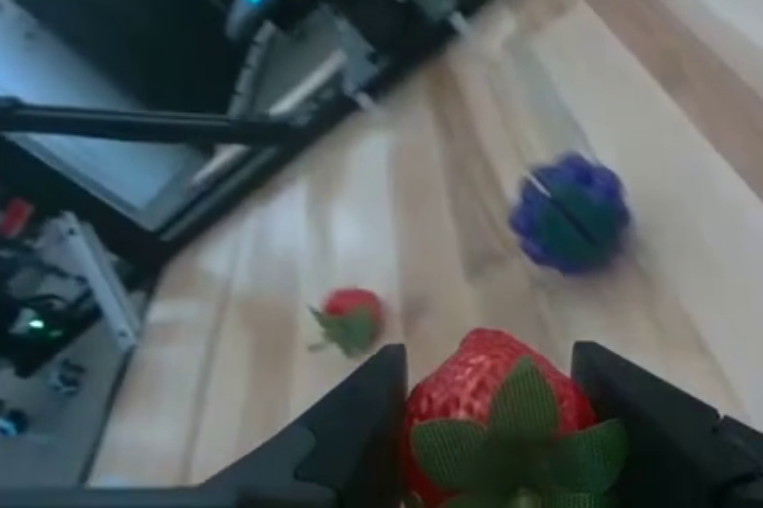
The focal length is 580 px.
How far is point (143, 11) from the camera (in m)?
3.935
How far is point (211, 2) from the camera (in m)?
4.243
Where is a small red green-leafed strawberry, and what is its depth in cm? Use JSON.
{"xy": [348, 316], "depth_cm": 30.8}
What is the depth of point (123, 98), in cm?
390.1
